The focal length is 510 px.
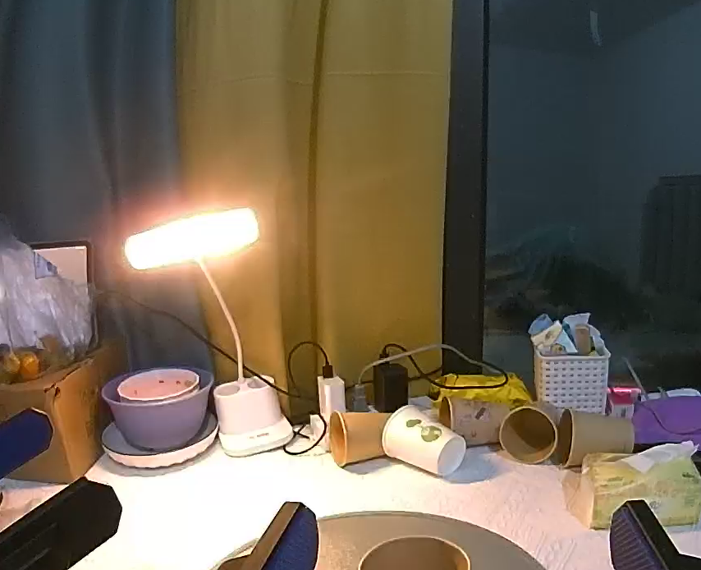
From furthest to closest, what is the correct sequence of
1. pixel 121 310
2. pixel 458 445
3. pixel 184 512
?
pixel 121 310
pixel 458 445
pixel 184 512

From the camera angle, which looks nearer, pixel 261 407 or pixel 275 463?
pixel 275 463

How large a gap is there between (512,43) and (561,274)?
15.82 inches

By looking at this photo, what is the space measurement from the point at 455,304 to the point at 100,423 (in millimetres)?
556

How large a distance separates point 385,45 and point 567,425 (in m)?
0.530

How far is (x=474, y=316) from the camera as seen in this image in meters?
0.761

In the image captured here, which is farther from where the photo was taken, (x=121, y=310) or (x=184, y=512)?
(x=121, y=310)

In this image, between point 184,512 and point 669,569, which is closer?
point 669,569

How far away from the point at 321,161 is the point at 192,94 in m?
0.202

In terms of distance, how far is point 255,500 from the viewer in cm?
52.9

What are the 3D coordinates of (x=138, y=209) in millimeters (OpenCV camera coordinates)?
(-314, -119, 695)

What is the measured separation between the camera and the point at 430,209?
0.669 metres

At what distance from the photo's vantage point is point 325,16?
24.32 inches

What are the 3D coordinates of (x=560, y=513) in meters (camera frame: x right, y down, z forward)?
(0.208, 0.231, 0.443)

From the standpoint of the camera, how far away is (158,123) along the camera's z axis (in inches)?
24.74

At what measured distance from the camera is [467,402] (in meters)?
0.622

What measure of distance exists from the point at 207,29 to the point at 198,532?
23.69 inches

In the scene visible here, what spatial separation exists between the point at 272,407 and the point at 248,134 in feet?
1.223

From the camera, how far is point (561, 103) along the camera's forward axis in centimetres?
75.4

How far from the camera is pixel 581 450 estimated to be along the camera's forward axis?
0.507 meters

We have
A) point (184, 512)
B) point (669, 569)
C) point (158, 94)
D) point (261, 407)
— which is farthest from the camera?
point (261, 407)

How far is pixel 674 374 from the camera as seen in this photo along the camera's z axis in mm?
863

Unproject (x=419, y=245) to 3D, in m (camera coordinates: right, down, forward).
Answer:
(0.091, -0.053, 0.683)
